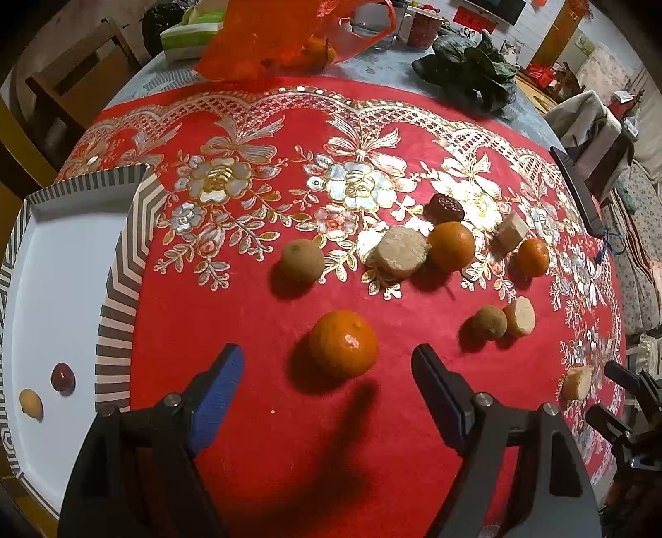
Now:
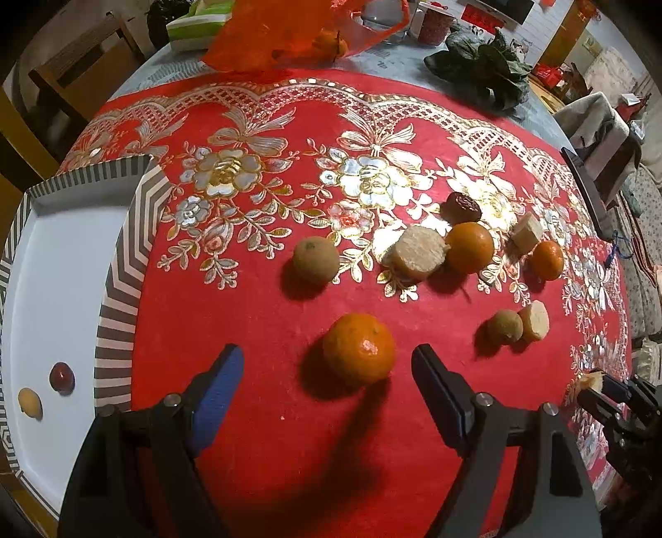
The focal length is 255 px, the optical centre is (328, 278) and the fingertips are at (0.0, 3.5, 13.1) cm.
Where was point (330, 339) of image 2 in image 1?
[315, 335]
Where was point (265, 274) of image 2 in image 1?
[256, 275]
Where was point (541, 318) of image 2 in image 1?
[526, 314]
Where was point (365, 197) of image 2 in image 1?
[350, 201]
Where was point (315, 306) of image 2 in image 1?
[302, 305]
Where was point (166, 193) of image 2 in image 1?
[162, 200]
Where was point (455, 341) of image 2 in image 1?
[439, 336]
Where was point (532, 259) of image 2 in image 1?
[517, 256]
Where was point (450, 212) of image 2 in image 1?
[433, 213]
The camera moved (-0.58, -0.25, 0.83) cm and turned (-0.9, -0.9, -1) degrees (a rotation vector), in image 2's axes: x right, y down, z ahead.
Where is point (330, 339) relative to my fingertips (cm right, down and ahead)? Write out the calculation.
Same point in image 1: (315, 335)
Lens distortion: small
With the camera's turn undone = (315, 335) rotated by (0.9, 0.9, 1) degrees = (318, 331)
Parallax in x = 318 - 330 = -12 px
Pixels from centre = 318 - 328 = -10 px
Depth = (focal length * move right - pixels from centre * move ahead) / parallax = (255 * (-0.58) - (-10) * 0.83) / (-12) = (-147.9 - (-8.3)) / (-12) = -139.6 / (-12) = 11.6 cm
Right of the camera = (x - centre x) * depth / focal length = (330 - 328) * 11.6 / 255 = 0.1 cm
Down from the camera = (y - centre y) * depth / focal length = (339 - 278) * 11.6 / 255 = 2.8 cm
From the fingertips = (right, down, depth) - fingertips = (0.1, 2.8, 11.6) - (0.0, 3.5, 13.1) = (0.1, -0.7, -1.5) cm
Between the fingers? yes
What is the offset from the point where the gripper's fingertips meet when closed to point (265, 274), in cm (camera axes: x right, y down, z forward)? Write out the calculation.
Same point in image 1: (256, 275)
Lens distortion: small
With the camera's turn undone = (256, 275) rotated by (0.9, 0.9, 1) degrees = (260, 270)
Parallax in x = 260 - 265 = -5 px, too small to triangulate
Estimated depth: about 14.4 cm
Right of the camera = (x - centre x) * depth / focal length = (265 - 328) * 14.4 / 255 = -3.6 cm
Down from the camera = (y - centre y) * depth / focal length = (274 - 278) * 14.4 / 255 = -0.2 cm
From the fingertips = (right, down, depth) - fingertips = (-3.6, -0.2, 14.4) - (0.0, 3.5, 13.1) = (-3.6, -3.7, 1.3) cm
Between the fingers? no
